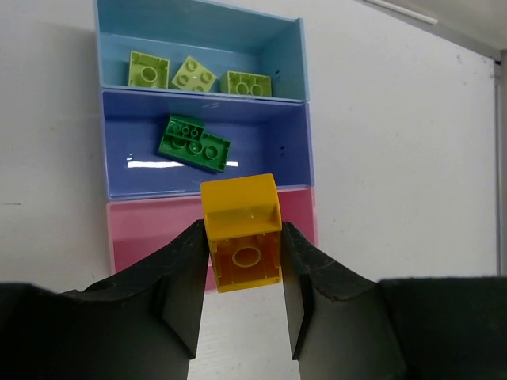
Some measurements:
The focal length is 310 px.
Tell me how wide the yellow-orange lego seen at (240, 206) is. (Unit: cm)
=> 3.1cm
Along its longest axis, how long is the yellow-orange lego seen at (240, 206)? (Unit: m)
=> 0.052m
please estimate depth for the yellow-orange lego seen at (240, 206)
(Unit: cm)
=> 13.1cm
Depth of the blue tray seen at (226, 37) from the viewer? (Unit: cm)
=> 29.0cm
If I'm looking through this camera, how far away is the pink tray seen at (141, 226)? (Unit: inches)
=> 10.8in
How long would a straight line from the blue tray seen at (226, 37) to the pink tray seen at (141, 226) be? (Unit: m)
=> 0.191m
